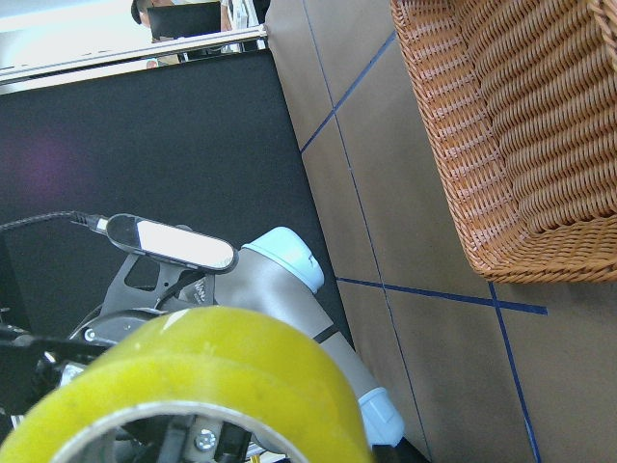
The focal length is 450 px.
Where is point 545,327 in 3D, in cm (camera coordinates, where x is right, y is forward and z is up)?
(26.6, 50.3, -11.0)

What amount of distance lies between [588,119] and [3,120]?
1394 mm

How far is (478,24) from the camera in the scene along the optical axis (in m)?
0.459

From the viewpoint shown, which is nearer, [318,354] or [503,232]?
[318,354]

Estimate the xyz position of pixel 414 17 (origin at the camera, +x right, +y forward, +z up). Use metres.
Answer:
(0.116, 0.497, 0.237)

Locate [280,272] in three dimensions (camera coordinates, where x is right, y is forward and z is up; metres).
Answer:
(-0.030, 0.443, -0.042)

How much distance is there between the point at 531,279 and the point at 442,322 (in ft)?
1.186

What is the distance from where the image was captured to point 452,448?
0.843 meters

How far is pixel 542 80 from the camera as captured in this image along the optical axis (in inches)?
15.95

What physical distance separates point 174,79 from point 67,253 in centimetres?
58.1

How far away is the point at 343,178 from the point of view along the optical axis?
1.040 metres

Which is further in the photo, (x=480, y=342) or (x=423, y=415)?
(x=423, y=415)

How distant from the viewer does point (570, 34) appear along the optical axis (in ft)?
1.193

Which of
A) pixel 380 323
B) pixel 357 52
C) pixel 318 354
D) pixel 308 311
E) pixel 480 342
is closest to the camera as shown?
pixel 318 354

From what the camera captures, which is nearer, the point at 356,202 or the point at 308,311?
the point at 308,311

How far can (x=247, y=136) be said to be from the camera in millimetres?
1349

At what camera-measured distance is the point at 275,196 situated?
135.3 centimetres

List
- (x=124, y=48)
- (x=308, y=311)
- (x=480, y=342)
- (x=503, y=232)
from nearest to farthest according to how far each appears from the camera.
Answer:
(x=308, y=311)
(x=503, y=232)
(x=480, y=342)
(x=124, y=48)

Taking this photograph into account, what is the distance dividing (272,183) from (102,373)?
1271 millimetres

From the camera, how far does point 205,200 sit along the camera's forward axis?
4.319 feet

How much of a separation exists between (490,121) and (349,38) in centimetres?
41.1

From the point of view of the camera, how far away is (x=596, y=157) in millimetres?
368

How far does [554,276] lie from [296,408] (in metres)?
0.350
